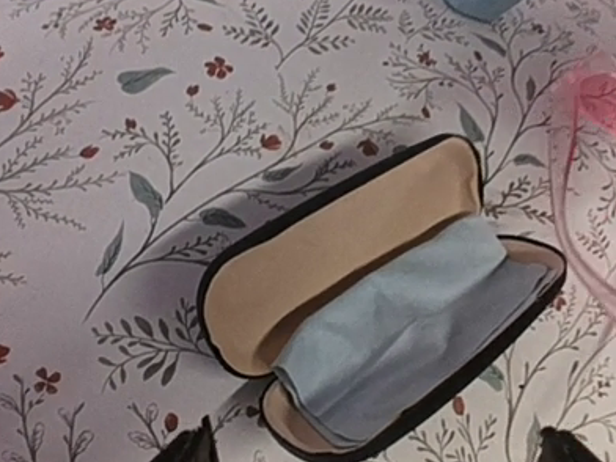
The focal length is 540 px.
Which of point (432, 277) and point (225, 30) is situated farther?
point (225, 30)

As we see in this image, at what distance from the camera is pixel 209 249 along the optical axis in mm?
250

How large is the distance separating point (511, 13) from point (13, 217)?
15.68 inches

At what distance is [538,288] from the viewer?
0.751 ft

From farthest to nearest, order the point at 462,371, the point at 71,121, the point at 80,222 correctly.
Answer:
the point at 71,121 → the point at 80,222 → the point at 462,371

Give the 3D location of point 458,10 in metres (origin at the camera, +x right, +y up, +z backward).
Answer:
(0.114, 0.170, -0.377)

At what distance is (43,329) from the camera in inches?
8.45

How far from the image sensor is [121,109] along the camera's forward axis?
0.905ft

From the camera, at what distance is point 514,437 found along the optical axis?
9.21 inches

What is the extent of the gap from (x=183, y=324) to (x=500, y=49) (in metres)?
0.30

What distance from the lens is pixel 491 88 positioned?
13.72 inches

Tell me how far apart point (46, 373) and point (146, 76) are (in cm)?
17.0

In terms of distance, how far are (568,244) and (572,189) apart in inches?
1.78

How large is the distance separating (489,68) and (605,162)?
110 mm

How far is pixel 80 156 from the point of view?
25.7 centimetres

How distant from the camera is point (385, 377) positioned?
21.1 cm

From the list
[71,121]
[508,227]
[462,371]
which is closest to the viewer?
[462,371]

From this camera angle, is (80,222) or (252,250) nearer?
(252,250)

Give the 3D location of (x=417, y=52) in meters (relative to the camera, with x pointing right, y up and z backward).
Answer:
(0.074, 0.123, -0.349)

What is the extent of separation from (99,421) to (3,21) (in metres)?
0.25

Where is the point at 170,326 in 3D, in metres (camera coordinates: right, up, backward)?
(-0.061, -0.042, -0.229)

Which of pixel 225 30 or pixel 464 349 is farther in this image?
pixel 225 30

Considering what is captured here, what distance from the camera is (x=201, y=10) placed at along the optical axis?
1.063ft
